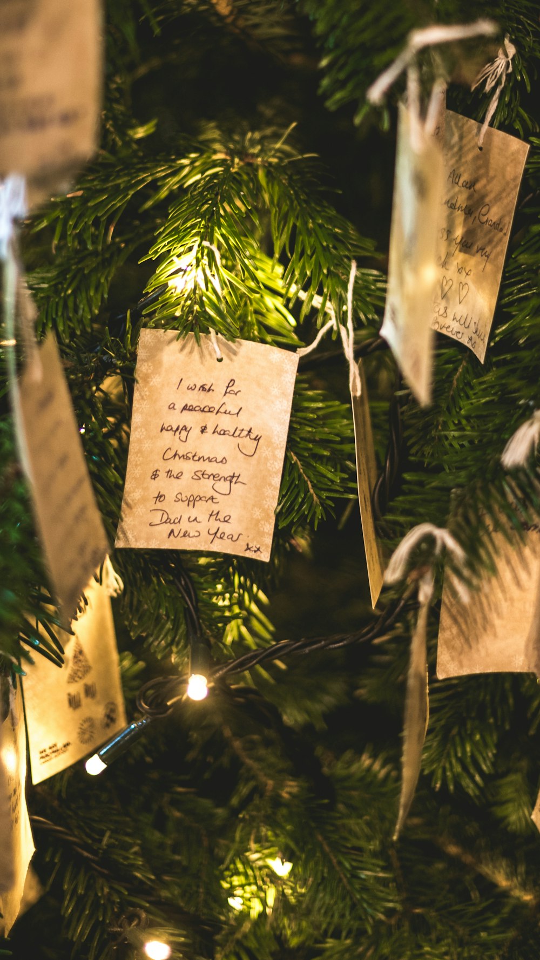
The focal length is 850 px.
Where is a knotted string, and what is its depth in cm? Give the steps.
Pixel: (343, 334)
Edges: (351, 262), (352, 396)
Span in the image = sqrt((352 - 351)^2 + (396 - 262)^2) = 134 px
Real span: about 6.3 cm
Depth = focal length * real span / span in the image = 850 * 6.3 / 134 = 40.0 cm
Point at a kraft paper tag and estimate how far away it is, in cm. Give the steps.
Pixel: (412, 256)
Edges: (406, 109), (415, 394)
Span in the image = sqrt((415 - 406)^2 + (394 - 109)^2) = 285 px
Real span: about 10.0 cm
Depth = focal length * real span / span in the image = 850 * 10.0 / 285 = 29.8 cm
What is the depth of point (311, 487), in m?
0.430
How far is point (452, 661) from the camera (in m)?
0.381
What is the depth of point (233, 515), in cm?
42.5
